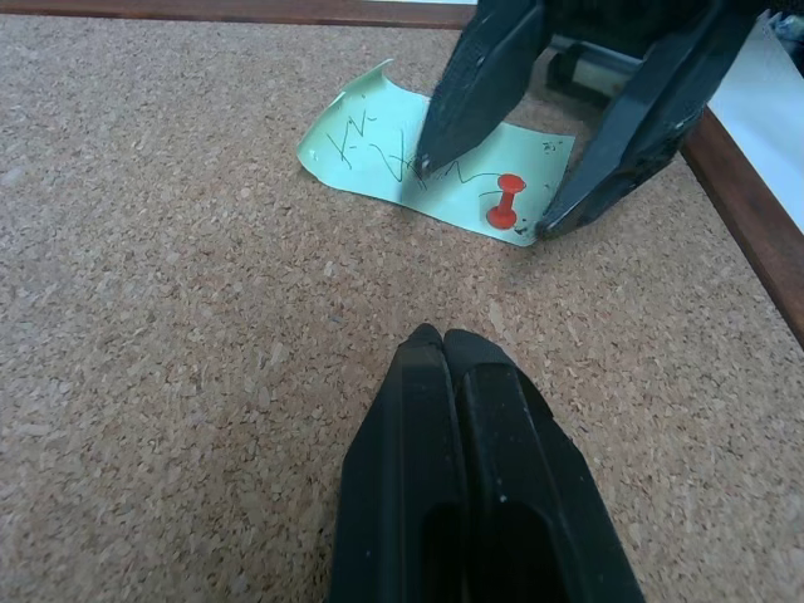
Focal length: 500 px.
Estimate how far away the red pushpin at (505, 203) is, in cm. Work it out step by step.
Physical size ≈ 1.4 cm
Edge pixels: (498, 229), (513, 175)
Apparent size = √((513 - 498)² + (229 - 175)²) = 56 px
Distance from the camera = focal length × physical size / apparent size = 500 × 1.4 / 56 = 12.5 cm
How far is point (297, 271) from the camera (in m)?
0.121
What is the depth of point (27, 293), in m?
0.112
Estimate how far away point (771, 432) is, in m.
0.102
